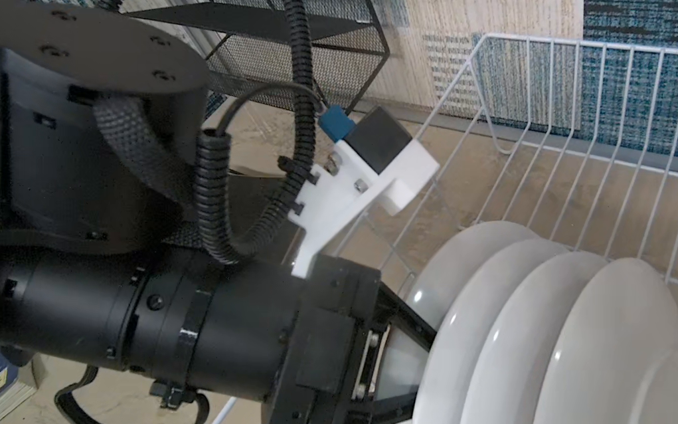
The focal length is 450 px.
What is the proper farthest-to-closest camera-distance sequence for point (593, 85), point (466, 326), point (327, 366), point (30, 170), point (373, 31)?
point (373, 31) → point (593, 85) → point (466, 326) → point (327, 366) → point (30, 170)

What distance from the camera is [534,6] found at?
1.399ft

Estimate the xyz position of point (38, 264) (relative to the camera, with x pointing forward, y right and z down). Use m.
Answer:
(0.174, -0.097, 0.016)

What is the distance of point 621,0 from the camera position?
367mm

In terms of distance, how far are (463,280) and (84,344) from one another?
0.162 meters

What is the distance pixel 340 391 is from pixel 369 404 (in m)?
0.031

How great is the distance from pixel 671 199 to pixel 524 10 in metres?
0.233

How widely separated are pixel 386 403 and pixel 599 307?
108mm

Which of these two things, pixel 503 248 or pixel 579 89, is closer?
pixel 503 248

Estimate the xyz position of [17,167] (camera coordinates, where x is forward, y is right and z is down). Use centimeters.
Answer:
(14.6, -8.6, -1.1)

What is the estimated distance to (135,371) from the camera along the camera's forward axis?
18.3 cm

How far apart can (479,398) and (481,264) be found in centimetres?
6.9

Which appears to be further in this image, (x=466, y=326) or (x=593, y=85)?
(x=593, y=85)

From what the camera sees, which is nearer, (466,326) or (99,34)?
(99,34)

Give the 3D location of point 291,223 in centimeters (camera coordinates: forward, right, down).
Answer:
(22.1, -2.0, 0.5)

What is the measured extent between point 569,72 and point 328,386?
0.428m

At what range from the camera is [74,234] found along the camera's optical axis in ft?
0.508

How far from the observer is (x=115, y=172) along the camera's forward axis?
14.8 cm

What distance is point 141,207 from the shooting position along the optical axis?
0.524 feet

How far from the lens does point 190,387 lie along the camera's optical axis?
7.40 inches

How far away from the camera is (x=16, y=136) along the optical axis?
14.1cm

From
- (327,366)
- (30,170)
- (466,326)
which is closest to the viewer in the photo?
(30,170)

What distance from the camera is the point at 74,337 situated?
174mm
